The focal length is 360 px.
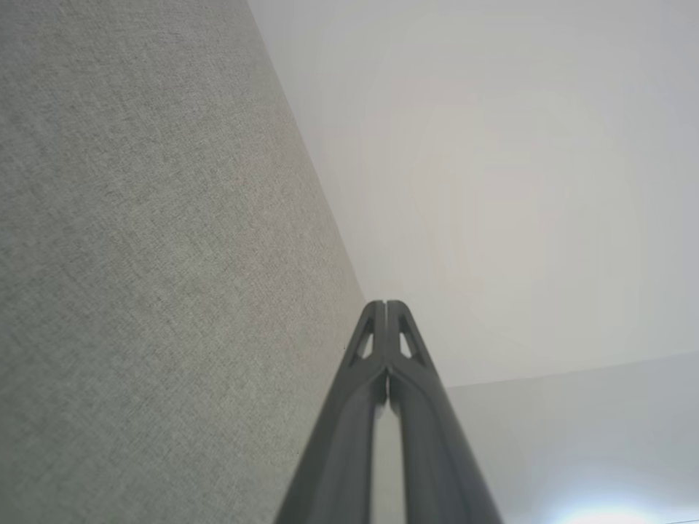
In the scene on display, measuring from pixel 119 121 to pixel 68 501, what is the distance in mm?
171

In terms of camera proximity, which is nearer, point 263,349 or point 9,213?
point 9,213

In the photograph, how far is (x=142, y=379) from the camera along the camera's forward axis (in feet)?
0.58

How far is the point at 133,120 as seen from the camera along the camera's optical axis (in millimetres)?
201

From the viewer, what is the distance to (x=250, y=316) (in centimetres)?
24.8

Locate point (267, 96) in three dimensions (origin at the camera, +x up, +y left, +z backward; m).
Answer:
(0.164, 0.081, -0.358)

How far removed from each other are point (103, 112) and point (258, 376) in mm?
172

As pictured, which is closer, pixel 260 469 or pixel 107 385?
pixel 107 385

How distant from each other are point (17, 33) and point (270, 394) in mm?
227

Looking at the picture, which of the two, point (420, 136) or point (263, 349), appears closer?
point (263, 349)

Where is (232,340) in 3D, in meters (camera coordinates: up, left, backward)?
(-0.048, 0.071, -0.230)

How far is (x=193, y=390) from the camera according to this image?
0.654 feet

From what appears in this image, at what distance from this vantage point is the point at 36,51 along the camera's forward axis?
0.527 ft

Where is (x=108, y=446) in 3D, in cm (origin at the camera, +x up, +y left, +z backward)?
(-7.8, 10.1, -16.0)

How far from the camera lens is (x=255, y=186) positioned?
0.949ft

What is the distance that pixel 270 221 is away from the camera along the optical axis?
296mm

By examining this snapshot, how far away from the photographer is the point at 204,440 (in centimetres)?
19.9

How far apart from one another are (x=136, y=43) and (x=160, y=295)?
150mm

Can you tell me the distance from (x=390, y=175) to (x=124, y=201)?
18.89 inches

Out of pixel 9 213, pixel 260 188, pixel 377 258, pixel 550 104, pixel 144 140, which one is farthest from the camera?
pixel 377 258

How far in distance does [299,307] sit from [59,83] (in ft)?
0.67

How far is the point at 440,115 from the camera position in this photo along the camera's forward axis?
540 mm

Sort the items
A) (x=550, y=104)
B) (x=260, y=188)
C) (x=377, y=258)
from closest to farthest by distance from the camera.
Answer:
(x=260, y=188) → (x=550, y=104) → (x=377, y=258)
